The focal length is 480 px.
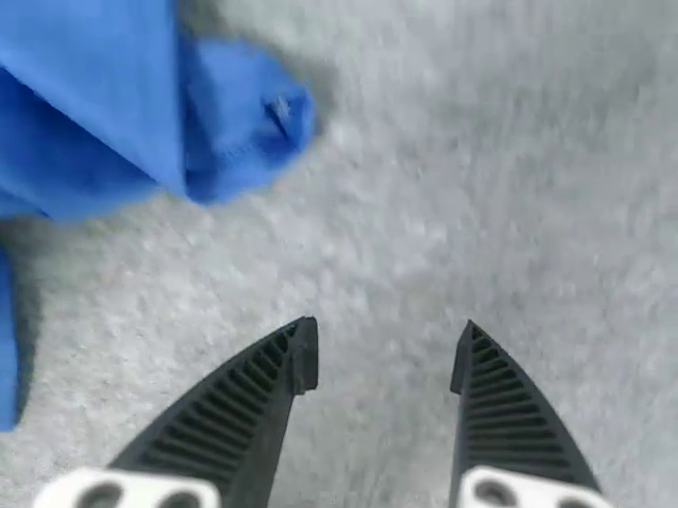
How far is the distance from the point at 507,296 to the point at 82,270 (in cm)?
20.7

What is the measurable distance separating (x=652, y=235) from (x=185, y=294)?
227mm

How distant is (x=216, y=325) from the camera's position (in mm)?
238

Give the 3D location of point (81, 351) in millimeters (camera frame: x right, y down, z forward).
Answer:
(-134, 49, 240)

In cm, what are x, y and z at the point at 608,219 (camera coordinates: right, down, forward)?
(12.4, -1.7, 22.8)

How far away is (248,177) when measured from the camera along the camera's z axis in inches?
8.16

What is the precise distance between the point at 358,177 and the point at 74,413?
0.191 metres

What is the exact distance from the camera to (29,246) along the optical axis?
0.738 ft

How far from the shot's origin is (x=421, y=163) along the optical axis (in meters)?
0.220

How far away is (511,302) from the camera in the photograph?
0.781 feet

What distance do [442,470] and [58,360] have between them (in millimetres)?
209

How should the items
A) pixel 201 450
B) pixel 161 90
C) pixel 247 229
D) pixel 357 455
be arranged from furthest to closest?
pixel 357 455 → pixel 247 229 → pixel 161 90 → pixel 201 450

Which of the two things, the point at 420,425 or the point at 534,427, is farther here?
the point at 420,425

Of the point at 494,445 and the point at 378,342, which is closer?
the point at 494,445

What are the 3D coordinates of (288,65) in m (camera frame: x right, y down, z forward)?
(-0.026, -0.083, 0.209)

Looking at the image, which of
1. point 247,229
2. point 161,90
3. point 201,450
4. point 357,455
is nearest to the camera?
point 201,450

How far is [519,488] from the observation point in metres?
0.072

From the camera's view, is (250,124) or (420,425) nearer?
(250,124)

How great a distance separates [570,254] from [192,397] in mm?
197

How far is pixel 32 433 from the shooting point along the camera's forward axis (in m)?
0.253

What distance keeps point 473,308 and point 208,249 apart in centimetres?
13.3

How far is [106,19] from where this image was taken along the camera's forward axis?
17.5 centimetres

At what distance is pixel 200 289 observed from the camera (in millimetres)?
233
